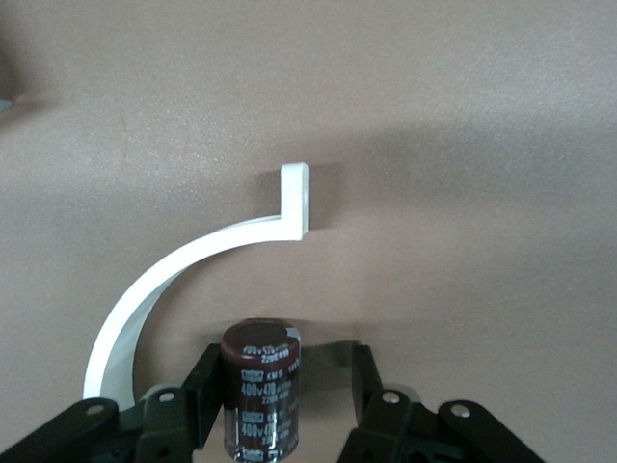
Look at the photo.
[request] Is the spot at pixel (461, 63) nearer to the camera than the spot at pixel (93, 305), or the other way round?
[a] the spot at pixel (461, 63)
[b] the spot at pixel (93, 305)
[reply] a
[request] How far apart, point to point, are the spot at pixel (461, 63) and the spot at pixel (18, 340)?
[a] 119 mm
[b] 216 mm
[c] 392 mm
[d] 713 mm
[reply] b
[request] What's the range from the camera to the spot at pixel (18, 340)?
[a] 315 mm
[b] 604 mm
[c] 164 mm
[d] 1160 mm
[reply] c
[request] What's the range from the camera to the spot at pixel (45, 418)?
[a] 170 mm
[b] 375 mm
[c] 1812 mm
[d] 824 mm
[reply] a
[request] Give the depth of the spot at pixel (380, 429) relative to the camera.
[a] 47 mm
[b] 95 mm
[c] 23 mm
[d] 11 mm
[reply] b
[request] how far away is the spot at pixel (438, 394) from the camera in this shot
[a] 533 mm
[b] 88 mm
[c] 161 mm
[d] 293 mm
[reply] c
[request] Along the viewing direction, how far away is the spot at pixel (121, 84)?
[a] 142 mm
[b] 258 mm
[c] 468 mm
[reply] a
